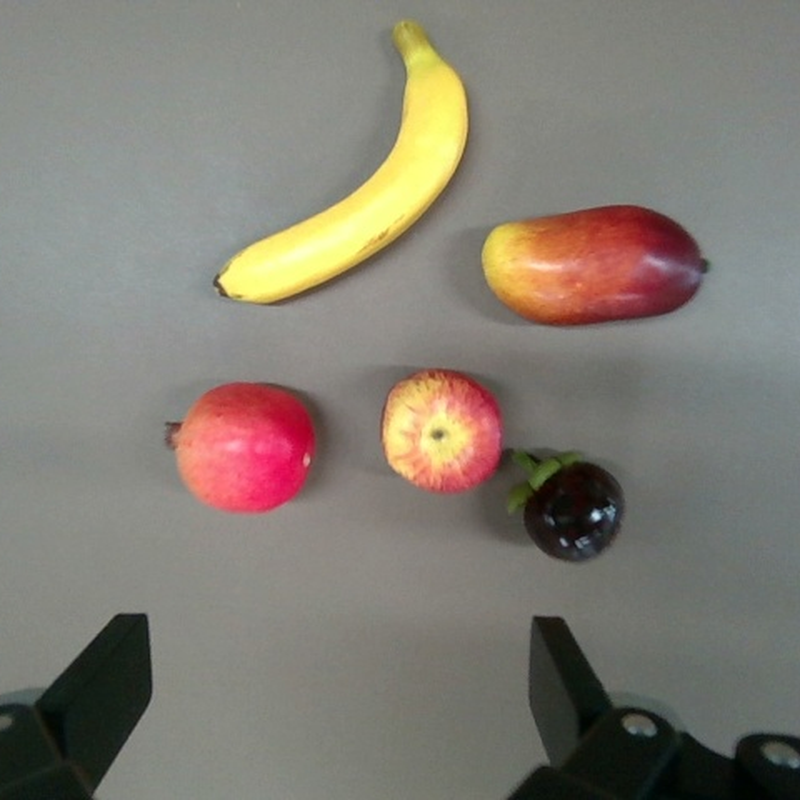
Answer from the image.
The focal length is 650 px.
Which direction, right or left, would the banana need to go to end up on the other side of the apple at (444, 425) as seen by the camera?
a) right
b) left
a)
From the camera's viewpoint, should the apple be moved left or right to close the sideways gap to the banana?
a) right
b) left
b)
